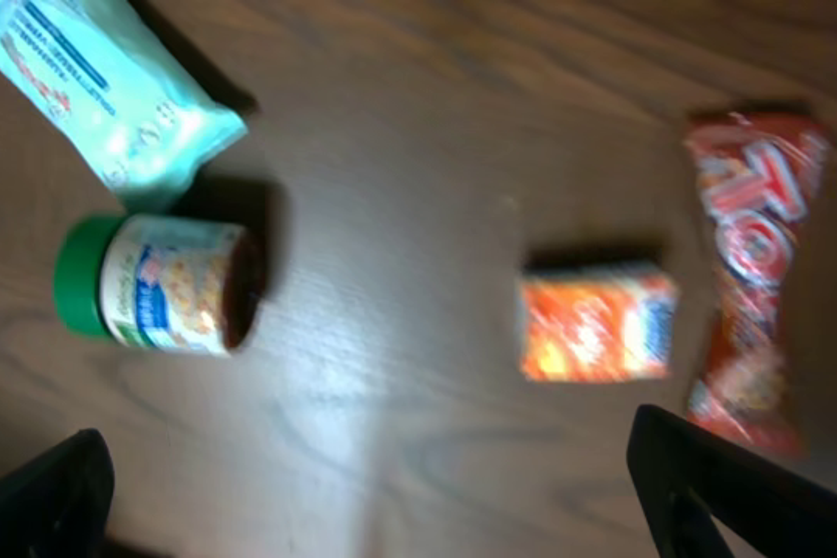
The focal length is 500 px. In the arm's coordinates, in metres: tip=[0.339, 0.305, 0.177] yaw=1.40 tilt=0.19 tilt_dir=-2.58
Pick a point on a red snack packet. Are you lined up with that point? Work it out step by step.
Red snack packet: pixel (758, 149)
Going straight down, the gripper lands at: (405, 243)
Gap right in the image: about 0.156 m
Gap up in the image: about 0.052 m
Image right, in the arm's axes = (cos(yaw), sin(yaw)) = (cos(1.40), sin(1.40)) = (0.170, 0.985)
Image up, in the arm's axes = (-sin(yaw), cos(yaw)) = (-0.985, 0.170)
Move = gap right * image right + gap up * image up = 0.156 * (0.170, 0.985) + 0.052 * (-0.985, 0.170) = (-0.025, 0.162) m
Goal = tip + move = (0.339, 0.305) + (-0.025, 0.162) = (0.314, 0.467) m
Distance to move = sqrt((-0.025)^2 + 0.162^2) = 0.164 m
Lined up (within 0.02 m)? 0.164 >= 0.02, so no
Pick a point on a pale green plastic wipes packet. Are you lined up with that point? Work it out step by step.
Pale green plastic wipes packet: pixel (76, 51)
Going straight down, the gripper lands at: (405, 243)
Gap right in the image: about -0.156 m
Gap up in the image: about 0.094 m
Image right, in the arm's axes = (cos(yaw), sin(yaw)) = (cos(1.40), sin(1.40)) = (0.170, 0.985)
Image up, in the arm's axes = (-sin(yaw), cos(yaw)) = (-0.985, 0.170)
Move = gap right * image right + gap up * image up = -0.156 * (0.170, 0.985) + 0.094 * (-0.985, 0.170) = (-0.119, -0.138) m
Goal = tip + move = (0.339, 0.305) + (-0.119, -0.138) = (0.220, 0.167) m
Distance to move = sqrt((-0.119)^2 + (-0.138)^2) = 0.182 m
Lined up (within 0.02 m)? 0.182 >= 0.02, so no
